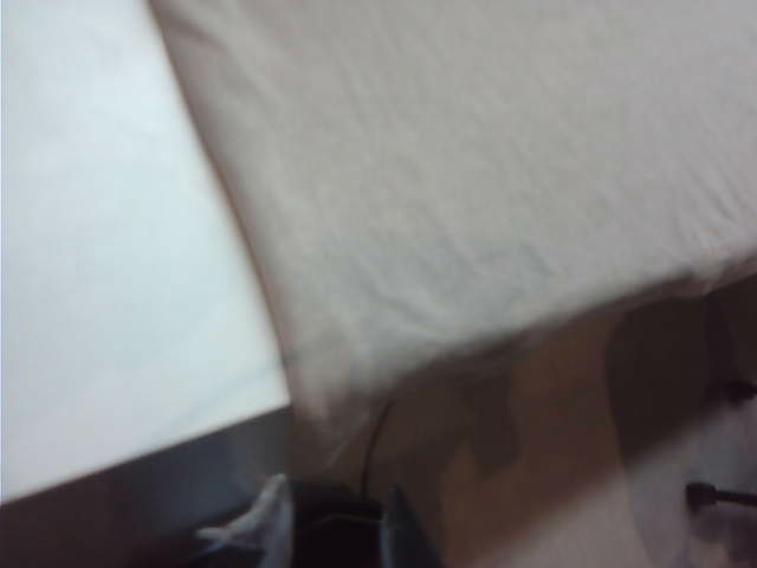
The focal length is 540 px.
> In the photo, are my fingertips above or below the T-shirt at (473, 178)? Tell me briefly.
In the photo, the fingertips are below the T-shirt at (473, 178).
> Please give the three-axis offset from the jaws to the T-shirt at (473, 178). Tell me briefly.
Move the gripper 43 mm right, 10 mm up and 152 mm forward.
